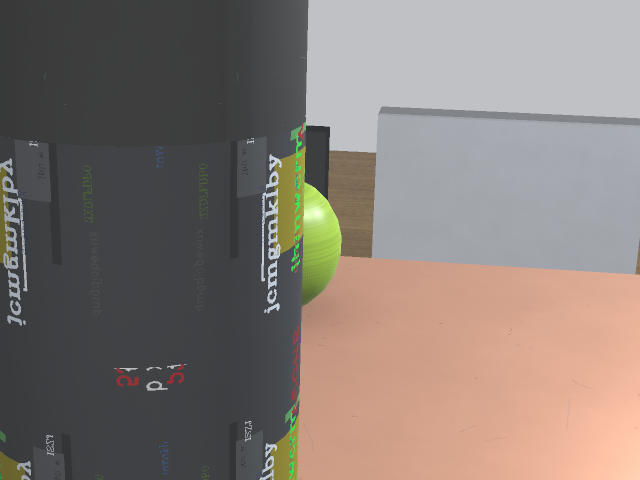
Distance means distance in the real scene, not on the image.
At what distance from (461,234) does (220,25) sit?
2305 millimetres

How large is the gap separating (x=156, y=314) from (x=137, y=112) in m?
0.048

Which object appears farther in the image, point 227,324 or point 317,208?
point 317,208

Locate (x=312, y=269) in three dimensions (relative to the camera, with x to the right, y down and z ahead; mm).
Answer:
(-4, 16, 530)

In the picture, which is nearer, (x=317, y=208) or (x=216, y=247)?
(x=216, y=247)

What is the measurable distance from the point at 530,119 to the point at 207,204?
226.4 cm

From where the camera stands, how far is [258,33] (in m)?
0.229

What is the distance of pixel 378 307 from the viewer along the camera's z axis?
57.4cm

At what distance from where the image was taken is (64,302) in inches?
9.19

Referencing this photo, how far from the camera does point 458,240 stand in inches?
98.49

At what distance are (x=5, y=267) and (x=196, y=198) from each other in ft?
0.165

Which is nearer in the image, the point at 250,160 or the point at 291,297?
the point at 250,160

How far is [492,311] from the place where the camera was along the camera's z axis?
57.3 cm

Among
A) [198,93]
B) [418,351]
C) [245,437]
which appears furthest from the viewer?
[418,351]

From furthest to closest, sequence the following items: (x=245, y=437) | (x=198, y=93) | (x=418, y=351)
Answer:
(x=418, y=351) → (x=245, y=437) → (x=198, y=93)

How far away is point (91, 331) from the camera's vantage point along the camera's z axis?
0.234 meters

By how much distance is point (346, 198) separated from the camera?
160.69 inches

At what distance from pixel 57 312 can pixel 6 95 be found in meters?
0.051

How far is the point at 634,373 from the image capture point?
495 millimetres

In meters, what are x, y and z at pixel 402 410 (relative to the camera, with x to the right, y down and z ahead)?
(0.037, 0.076, 0.448)

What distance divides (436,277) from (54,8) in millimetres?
441

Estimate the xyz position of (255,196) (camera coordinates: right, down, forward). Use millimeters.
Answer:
(-15, -10, 240)

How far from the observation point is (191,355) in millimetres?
240
